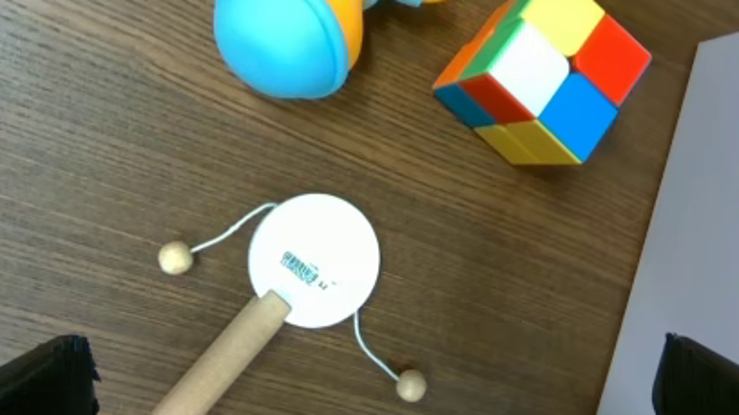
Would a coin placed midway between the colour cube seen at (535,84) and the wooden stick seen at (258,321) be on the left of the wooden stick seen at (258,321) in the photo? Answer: no
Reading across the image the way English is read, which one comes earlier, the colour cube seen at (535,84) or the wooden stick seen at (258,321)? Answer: the wooden stick
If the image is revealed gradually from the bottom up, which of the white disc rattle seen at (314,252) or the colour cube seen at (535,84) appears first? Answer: the white disc rattle
